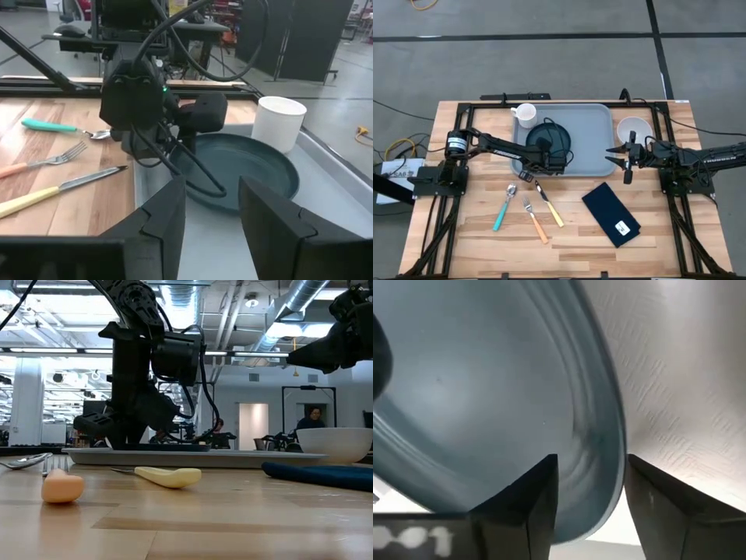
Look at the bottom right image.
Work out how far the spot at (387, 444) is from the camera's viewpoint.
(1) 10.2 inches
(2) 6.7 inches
2
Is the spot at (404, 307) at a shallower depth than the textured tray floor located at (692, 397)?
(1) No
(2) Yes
1
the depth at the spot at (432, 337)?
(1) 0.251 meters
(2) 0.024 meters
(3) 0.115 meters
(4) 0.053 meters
3
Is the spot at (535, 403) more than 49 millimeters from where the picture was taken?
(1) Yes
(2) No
1
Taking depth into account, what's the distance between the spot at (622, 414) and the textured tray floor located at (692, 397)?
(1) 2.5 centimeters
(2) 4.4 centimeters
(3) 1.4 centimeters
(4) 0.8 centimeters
1
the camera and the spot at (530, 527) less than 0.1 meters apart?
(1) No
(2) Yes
2
